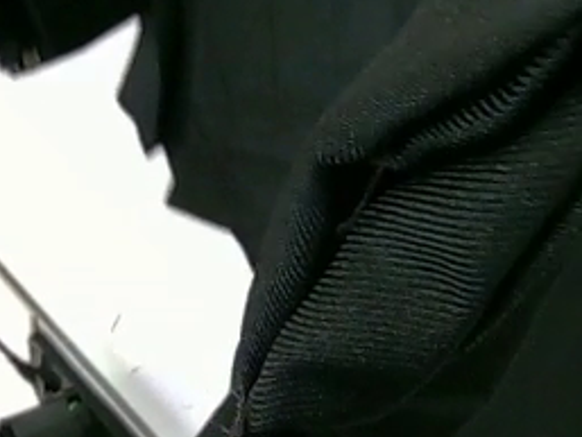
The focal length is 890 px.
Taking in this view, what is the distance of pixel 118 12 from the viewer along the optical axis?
413 mm

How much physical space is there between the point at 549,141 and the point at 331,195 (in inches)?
1.14

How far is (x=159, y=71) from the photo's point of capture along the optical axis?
439mm

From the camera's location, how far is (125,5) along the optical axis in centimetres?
41.5

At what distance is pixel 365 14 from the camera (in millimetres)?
333

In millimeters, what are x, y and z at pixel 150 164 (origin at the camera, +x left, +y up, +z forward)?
(79, 30, 508)

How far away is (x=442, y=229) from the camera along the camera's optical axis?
0.113 m

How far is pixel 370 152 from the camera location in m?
0.114

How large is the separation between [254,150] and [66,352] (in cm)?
35.2

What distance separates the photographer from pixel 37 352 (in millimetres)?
737

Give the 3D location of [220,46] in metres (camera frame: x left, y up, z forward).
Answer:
(0.032, 0.077, 0.411)

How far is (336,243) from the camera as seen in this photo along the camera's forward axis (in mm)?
115

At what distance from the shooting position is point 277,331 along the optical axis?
116 mm

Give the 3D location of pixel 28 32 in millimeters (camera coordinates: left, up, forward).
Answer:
(111, 78, 382)

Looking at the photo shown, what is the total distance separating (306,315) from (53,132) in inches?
20.82
